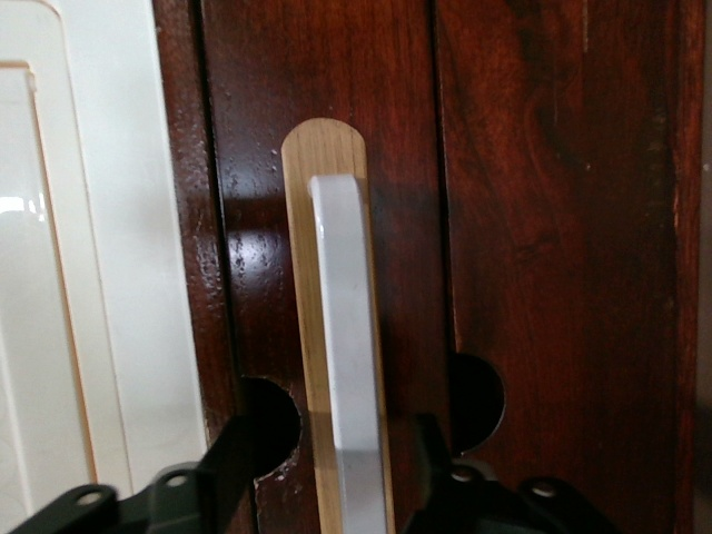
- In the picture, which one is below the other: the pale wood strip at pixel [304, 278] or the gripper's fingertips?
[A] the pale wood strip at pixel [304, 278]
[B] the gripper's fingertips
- [B]
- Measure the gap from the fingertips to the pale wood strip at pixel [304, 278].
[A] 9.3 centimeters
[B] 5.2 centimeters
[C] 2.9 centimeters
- [B]
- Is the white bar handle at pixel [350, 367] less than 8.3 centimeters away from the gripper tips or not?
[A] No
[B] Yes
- [B]
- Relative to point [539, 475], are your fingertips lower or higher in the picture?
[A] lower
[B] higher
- [B]
